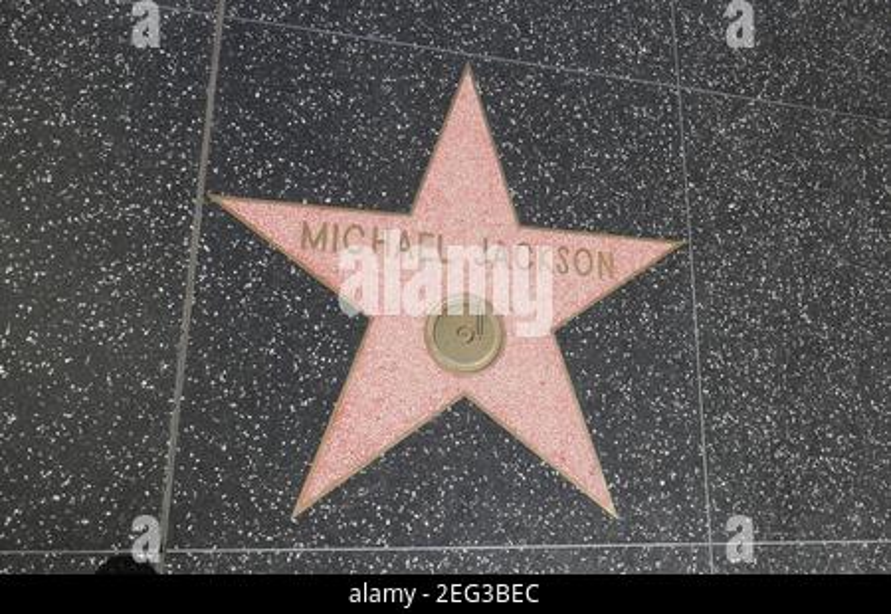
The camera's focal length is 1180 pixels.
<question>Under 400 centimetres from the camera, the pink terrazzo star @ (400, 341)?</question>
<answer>yes</answer>
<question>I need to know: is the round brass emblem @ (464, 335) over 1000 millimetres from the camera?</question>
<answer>yes</answer>
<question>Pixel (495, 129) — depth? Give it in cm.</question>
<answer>231.6 centimetres</answer>
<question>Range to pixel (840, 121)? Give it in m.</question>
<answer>2.522 metres</answer>
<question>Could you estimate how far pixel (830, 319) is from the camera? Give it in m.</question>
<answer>2.425 metres</answer>
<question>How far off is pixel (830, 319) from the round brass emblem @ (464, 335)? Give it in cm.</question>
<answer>78.4 centimetres</answer>
